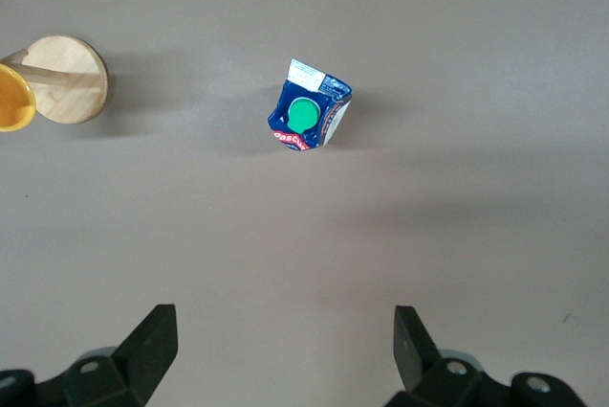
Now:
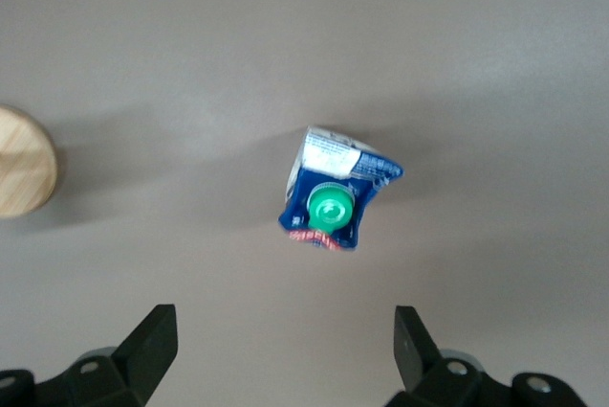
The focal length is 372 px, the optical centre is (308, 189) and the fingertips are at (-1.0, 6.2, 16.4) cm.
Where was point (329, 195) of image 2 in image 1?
[303, 105]
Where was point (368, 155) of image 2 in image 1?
[330, 77]
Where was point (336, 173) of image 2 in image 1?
[308, 88]
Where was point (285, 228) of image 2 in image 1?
[271, 128]
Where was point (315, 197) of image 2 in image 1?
[294, 106]
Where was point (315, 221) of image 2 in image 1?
[293, 123]
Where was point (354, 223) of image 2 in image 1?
[317, 126]
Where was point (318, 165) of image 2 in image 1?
[297, 81]
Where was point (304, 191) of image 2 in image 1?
[287, 100]
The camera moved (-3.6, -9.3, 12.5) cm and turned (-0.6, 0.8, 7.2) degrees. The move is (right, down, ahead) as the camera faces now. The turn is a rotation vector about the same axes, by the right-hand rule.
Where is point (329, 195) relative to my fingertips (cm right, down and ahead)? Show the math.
In image 1: (303, 105)
Lens distortion: small
With the camera's turn undone = (303, 105) rotated by (0.6, -0.8, -7.2) degrees = (287, 102)
Parallax in y = 102 - 195 = -93 px
Pixels from centre = 102 - 189 = -87 px
Depth = (focal length × move down - pixels from centre × move ahead) / parallax = (372 × (-9.3) - (-87) × 12.5) / (-93) = (-3459.6 - (-1087.5)) / (-93) = -2372.1 / (-93) = 25.5 cm
Right of the camera = (x - centre x) × depth / focal length = (329 - 308) × 25.5 / 372 = 1.4 cm
Down from the camera = (y - centre y) × depth / focal length = (195 - 189) × 25.5 / 372 = 0.4 cm
Offset = (right, down, depth) - fingertips = (1.4, 0.4, 25.5) - (-1.0, 6.2, 16.4) = (2.4, -5.8, 9.1) cm
Would closing now pinch that exact spot? no
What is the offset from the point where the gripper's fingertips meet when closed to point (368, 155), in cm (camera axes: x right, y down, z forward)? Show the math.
In image 1: (330, 77)
Lens distortion: small
With the camera's turn undone = (330, 77) rotated by (0.6, -0.8, -7.2) degrees = (310, 71)
Parallax in y = 71 - 155 = -84 px
Pixels from centre = 71 - 189 = -118 px
Depth = (focal length × move down - pixels from centre × move ahead) / parallax = (372 × (-9.3) - (-118) × 12.5) / (-84) = (-3459.6 - (-1475)) / (-84) = -1984.6 / (-84) = 23.6 cm
Right of the camera = (x - centre x) × depth / focal length = (368 - 308) × 23.6 / 372 = 3.8 cm
Down from the camera = (y - centre y) × depth / focal length = (155 - 189) × 23.6 / 372 = -2.2 cm
Offset = (right, down, depth) - fingertips = (3.8, -2.2, 23.6) - (-1.0, 6.2, 16.4) = (4.8, -8.4, 7.2) cm
Would closing now pinch that exact spot? no
